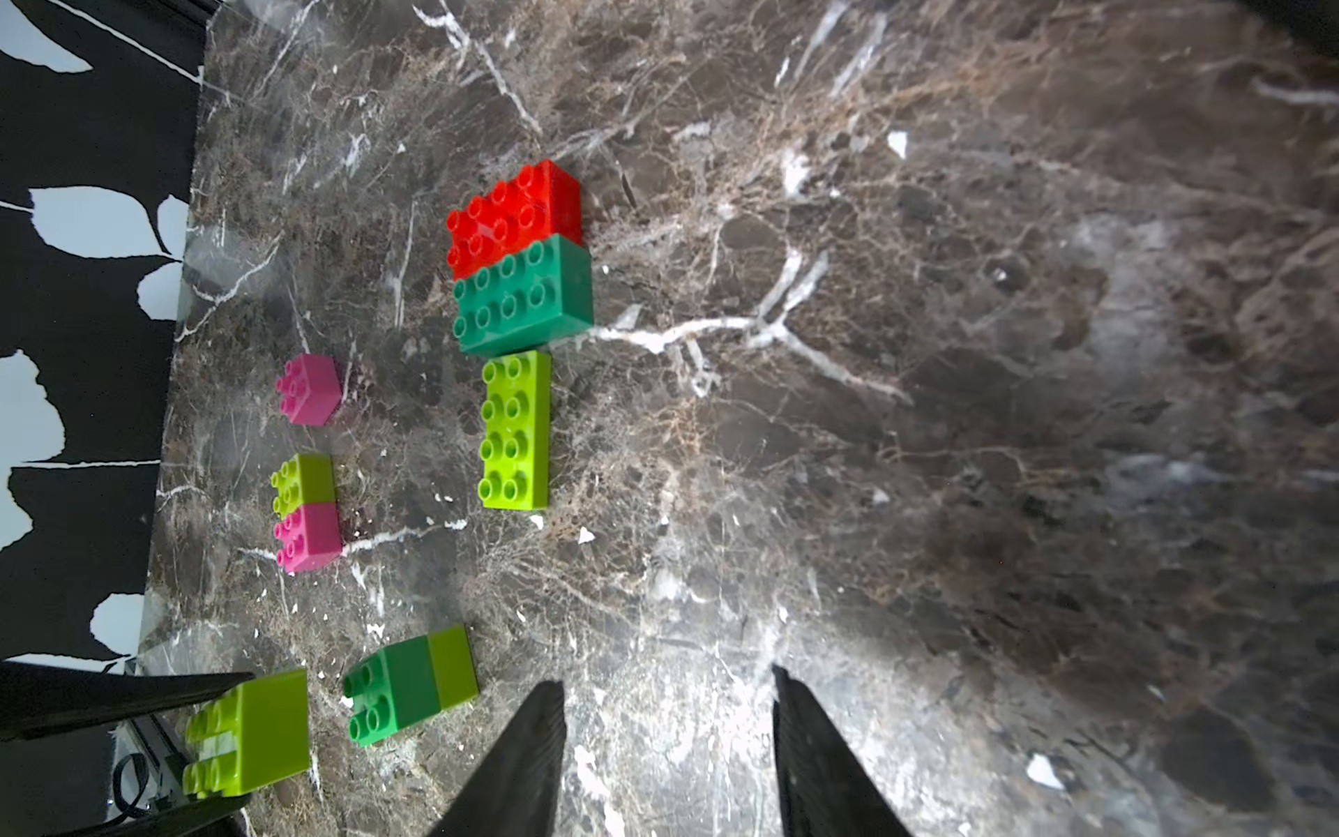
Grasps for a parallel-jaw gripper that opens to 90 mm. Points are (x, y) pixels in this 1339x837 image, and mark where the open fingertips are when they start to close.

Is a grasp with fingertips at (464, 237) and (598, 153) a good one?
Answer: No

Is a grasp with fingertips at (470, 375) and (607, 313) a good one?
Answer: Yes

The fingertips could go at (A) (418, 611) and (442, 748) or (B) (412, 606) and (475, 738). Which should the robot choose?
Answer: B

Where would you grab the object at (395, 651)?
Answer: [[407, 595], [467, 771]]

